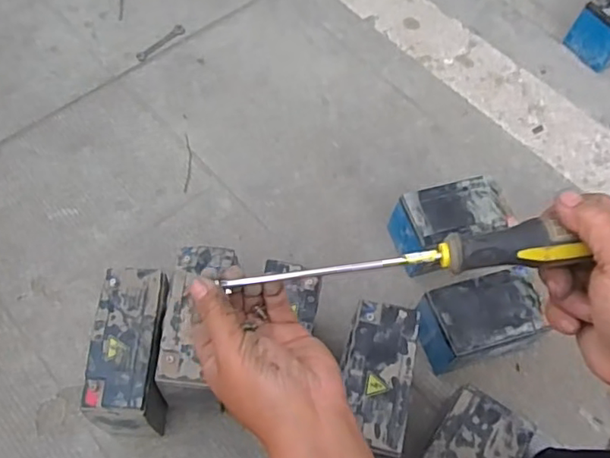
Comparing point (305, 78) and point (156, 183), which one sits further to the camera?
point (305, 78)

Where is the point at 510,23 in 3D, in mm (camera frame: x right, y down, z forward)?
(428, -431, 1297)

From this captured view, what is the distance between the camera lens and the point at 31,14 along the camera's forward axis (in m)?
1.205

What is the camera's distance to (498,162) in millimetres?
1084

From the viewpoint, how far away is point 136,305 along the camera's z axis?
68.4cm

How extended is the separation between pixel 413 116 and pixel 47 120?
68.1 cm

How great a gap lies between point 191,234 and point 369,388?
1.383ft

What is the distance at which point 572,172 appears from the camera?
3.578 ft

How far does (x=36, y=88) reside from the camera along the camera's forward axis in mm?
1088

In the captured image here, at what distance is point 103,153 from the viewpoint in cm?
101.3

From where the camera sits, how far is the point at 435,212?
89.4 cm

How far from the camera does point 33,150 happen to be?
100.1 centimetres

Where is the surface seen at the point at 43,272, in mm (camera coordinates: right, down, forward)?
(-417, 69, 879)

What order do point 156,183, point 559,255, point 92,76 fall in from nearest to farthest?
point 559,255
point 156,183
point 92,76

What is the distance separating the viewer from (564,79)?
4.000 feet

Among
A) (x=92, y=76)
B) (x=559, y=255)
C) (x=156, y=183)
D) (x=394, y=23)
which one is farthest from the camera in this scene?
(x=394, y=23)

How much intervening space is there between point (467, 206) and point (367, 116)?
0.967ft

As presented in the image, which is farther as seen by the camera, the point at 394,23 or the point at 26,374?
the point at 394,23

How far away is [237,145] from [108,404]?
1.833ft

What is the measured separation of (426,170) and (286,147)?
25.4 centimetres

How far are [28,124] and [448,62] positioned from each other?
2.694 feet

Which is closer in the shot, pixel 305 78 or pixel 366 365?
pixel 366 365

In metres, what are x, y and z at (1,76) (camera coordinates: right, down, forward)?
(-0.597, -0.299, 1.103)
